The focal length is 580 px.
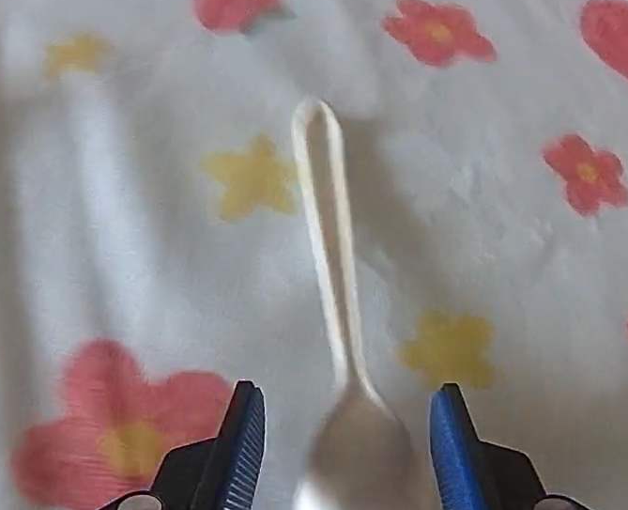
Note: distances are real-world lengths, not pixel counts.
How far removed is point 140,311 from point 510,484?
0.325ft

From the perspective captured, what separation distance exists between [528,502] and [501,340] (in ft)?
0.251

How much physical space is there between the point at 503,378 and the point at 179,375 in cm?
8.4

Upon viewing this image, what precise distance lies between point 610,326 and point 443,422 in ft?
0.274

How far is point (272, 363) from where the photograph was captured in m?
0.141

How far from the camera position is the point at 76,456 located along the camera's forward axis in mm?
124

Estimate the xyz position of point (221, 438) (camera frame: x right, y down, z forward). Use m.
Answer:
(-0.017, 0.032, 0.097)

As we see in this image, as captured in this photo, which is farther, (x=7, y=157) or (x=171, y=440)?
(x=7, y=157)

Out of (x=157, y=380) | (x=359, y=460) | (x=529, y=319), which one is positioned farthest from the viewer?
(x=529, y=319)

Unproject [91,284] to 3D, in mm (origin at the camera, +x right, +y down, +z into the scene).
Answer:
(-59, 8, 145)

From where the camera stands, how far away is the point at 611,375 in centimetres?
15.0

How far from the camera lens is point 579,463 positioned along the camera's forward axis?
0.136 metres

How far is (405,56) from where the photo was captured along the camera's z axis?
0.202m

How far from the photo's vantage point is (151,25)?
196mm

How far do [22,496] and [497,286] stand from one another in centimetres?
13.8

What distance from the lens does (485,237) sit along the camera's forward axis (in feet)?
0.550

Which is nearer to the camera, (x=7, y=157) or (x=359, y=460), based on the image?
(x=359, y=460)

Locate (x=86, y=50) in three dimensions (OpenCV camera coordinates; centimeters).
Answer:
(-8.2, -7.3, 18.7)

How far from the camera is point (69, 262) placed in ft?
0.484

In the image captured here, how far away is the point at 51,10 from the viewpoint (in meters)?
0.196

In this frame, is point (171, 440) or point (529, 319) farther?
point (529, 319)

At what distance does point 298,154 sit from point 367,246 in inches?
1.43

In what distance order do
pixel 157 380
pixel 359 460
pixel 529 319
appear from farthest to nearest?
pixel 529 319
pixel 157 380
pixel 359 460
